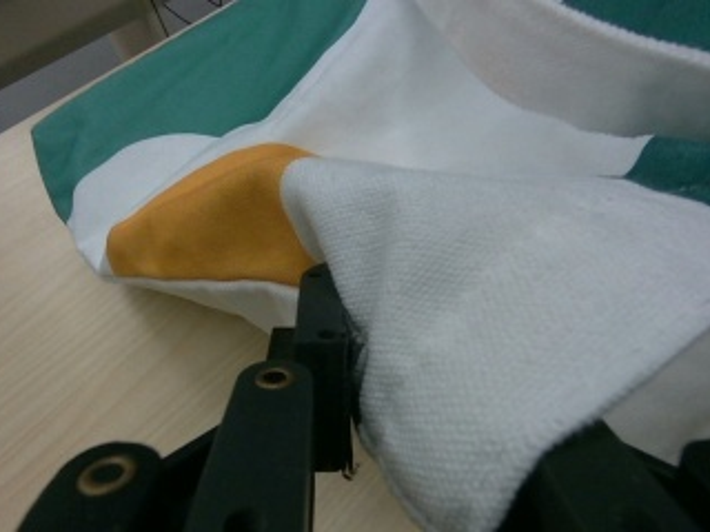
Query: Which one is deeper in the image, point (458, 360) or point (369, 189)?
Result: point (369, 189)
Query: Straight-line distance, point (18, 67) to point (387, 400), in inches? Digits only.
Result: 65.6
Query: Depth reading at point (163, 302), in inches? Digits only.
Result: 10.0
